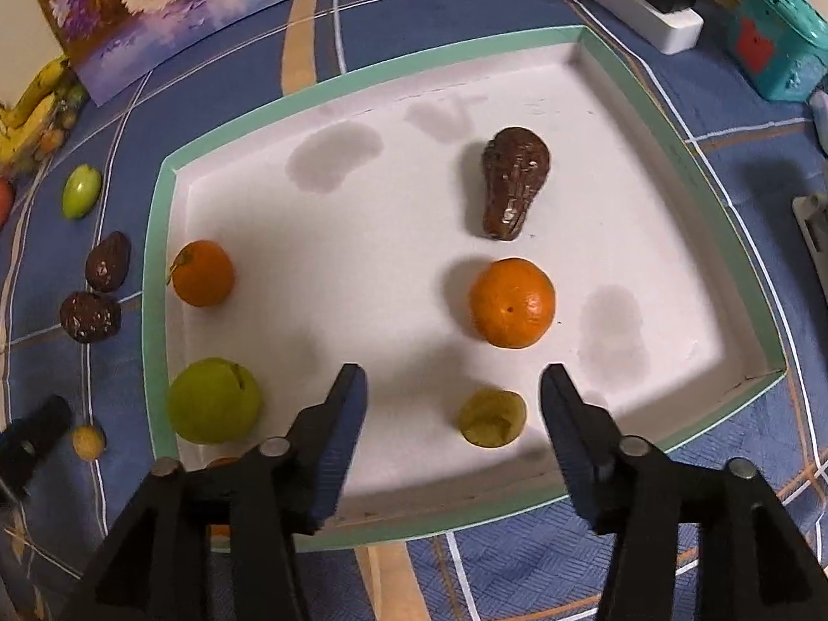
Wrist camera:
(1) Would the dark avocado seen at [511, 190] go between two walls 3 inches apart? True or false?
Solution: true
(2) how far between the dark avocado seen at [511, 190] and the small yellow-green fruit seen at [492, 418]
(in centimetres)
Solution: 9.5
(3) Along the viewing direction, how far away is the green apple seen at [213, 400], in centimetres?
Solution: 13.5
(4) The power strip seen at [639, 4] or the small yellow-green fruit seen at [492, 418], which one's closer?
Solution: small yellow-green fruit
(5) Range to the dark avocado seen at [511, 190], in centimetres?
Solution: 16.6
